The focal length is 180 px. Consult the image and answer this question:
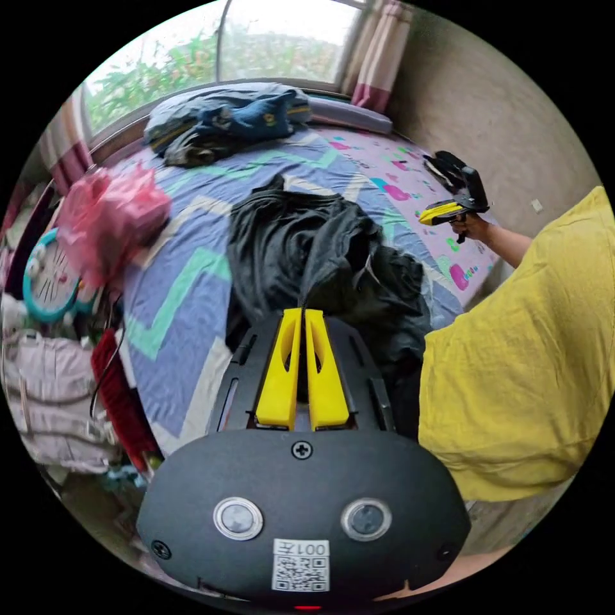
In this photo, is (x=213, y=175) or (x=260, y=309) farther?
(x=213, y=175)

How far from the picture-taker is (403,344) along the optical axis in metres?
0.344

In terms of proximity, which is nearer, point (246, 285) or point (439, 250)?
point (246, 285)

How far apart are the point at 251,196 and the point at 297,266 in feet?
0.758

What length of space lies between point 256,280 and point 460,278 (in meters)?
0.766

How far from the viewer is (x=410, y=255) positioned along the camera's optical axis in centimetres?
45.8

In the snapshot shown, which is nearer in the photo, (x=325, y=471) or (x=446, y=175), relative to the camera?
(x=325, y=471)

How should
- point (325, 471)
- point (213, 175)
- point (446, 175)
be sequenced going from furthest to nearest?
point (446, 175) → point (213, 175) → point (325, 471)

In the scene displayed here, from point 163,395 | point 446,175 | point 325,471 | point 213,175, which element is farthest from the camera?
point 446,175

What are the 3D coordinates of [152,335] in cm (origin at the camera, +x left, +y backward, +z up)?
(33.7, -29.6, -4.9)

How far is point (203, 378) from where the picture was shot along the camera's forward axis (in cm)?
29.6

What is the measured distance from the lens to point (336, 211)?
0.420 metres

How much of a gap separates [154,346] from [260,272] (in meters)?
0.278

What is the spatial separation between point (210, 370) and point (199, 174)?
64.9 cm

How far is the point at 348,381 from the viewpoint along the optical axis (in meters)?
0.075

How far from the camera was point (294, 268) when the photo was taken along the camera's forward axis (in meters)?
0.355

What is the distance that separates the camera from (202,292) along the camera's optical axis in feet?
1.125

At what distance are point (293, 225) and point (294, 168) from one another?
351mm

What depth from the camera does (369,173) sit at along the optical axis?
686 mm

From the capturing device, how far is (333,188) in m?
0.525

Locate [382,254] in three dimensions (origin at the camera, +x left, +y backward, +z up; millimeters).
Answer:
(-178, -417, 143)

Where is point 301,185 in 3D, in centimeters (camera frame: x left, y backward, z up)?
(3.0, -50.1, 40.9)

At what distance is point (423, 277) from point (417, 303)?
0.376ft
